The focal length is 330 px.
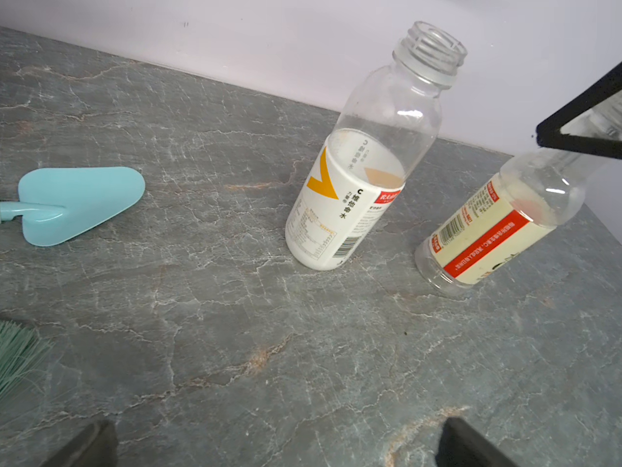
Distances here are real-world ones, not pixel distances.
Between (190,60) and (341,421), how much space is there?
45.7cm

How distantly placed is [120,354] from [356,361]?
17.7cm

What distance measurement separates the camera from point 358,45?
51.1cm

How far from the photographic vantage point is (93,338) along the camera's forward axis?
197 mm

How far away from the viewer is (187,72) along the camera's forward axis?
46.5cm

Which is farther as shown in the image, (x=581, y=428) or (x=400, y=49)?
(x=581, y=428)

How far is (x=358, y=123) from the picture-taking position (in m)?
0.227

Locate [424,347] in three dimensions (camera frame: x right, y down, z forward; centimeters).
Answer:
(10.1, 9.8, 31.2)

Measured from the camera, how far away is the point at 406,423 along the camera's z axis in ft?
0.843

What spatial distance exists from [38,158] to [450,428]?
1.104 ft

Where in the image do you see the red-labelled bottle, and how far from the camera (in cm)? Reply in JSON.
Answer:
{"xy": [489, 230], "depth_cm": 32.3}

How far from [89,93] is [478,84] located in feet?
1.940

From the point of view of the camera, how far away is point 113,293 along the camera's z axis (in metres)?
0.220

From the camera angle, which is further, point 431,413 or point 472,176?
point 472,176

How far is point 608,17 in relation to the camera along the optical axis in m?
0.584

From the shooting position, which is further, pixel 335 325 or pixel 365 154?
pixel 335 325

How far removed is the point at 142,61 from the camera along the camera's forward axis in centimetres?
43.8

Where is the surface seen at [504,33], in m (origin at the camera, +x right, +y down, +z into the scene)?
(0.287, -0.282, 0.558)
